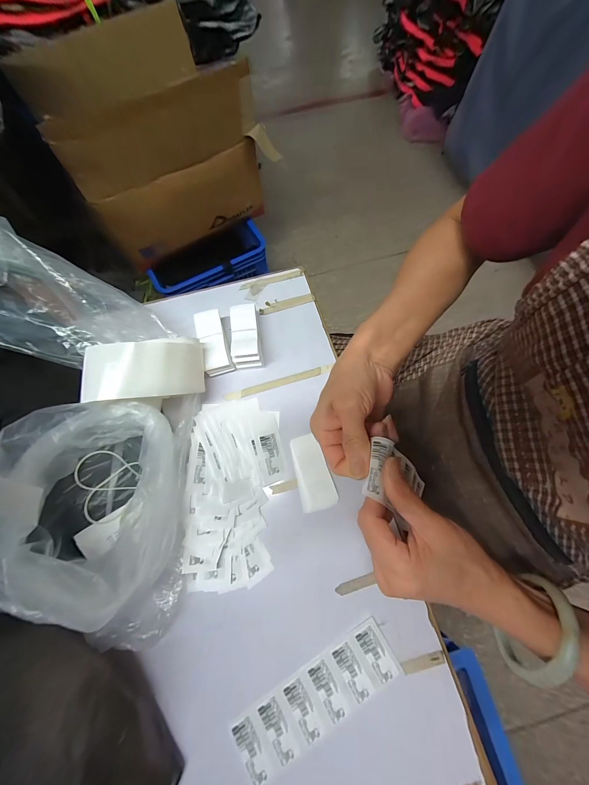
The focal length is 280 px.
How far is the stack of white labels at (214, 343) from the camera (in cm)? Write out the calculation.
Edge pixels: (203, 311), (221, 374)
Physical span ≈ 8.0 cm
Span in pixels = √((221 - 203)² + (374 - 311)²) = 66 px
Distance = focal length · physical span / span in pixels = 280 · 8.0 / 66 = 33.9 cm
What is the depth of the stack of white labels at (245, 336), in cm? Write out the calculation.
Edge pixels: (241, 304), (247, 368)
Physical span ≈ 7.9 cm
Span in pixels = √((247 - 241)² + (368 - 304)²) = 64 px
Distance = focal length · physical span / span in pixels = 280 · 7.9 / 64 = 34.6 cm
